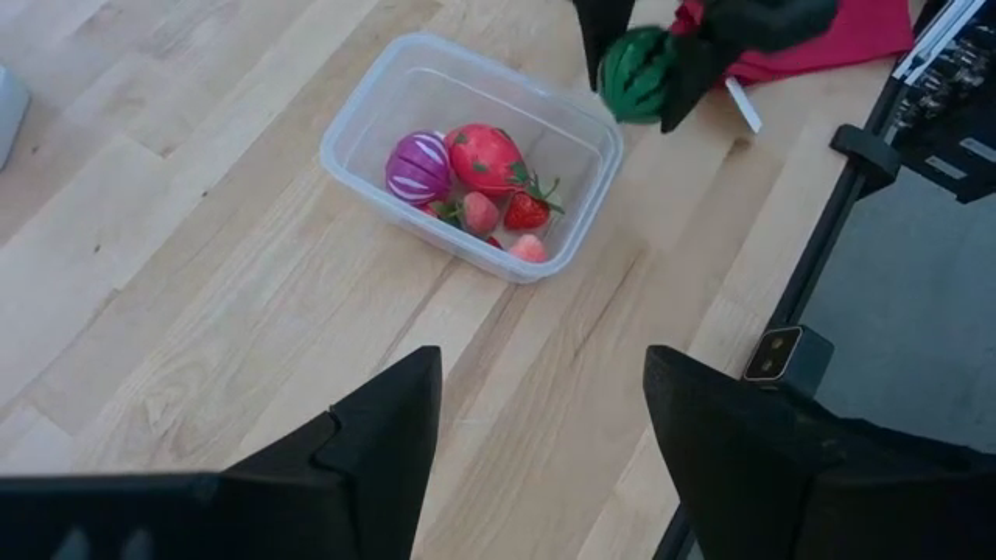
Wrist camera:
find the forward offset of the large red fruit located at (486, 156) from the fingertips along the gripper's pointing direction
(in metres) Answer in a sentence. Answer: Moving straight along its axis, the tool tip reaches the level of the large red fruit located at (486, 156) after 0.269 m.
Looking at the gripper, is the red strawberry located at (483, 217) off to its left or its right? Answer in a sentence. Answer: Aligning the TCP with the red strawberry located at (483, 217) requires a shift to the left.
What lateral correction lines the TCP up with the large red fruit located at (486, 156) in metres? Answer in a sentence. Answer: Seen from the wrist camera, the large red fruit located at (486, 156) is offset from the fingertips by 0.022 m to the left.
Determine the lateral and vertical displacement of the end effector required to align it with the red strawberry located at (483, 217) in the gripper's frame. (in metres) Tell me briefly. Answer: Shift 0.025 m to the left and 0.024 m down.
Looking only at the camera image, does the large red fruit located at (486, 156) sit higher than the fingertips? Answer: Yes.
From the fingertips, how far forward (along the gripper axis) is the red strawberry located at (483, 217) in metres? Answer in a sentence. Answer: Counting only the direction the gripper points, the red strawberry located at (483, 217) is ahead of the jaw tips by 0.268 m.
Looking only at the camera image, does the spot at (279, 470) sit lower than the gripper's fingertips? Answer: Yes.
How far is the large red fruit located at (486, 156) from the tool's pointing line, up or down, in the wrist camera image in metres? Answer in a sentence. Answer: In the wrist camera image, the vertical offset of the large red fruit located at (486, 156) from the gripper's pointing line is 0.019 m up.
